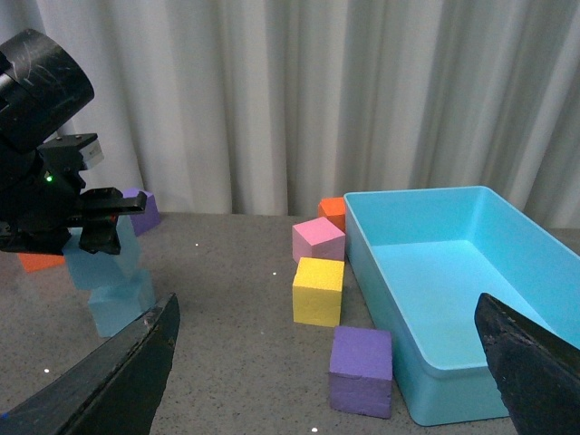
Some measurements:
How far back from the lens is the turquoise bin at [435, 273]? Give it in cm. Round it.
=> 54 cm.
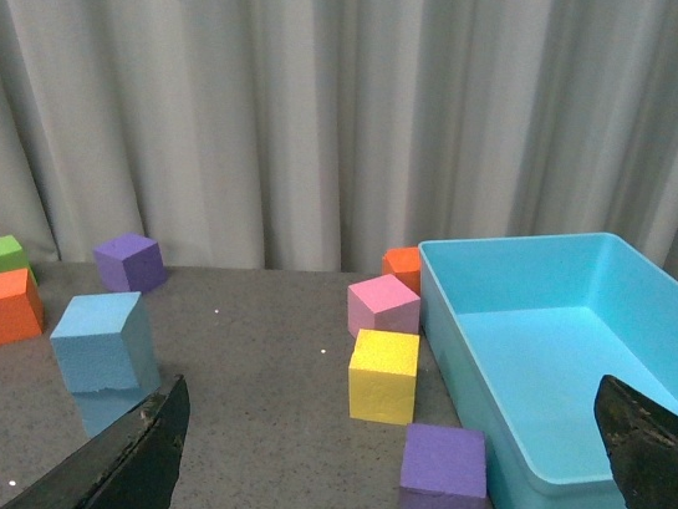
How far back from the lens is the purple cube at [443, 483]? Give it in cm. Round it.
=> 33 cm.
